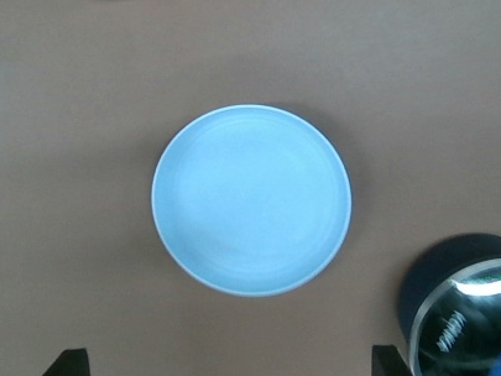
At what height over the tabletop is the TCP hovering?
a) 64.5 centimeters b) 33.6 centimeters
b)
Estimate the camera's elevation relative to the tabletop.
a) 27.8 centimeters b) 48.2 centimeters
b)
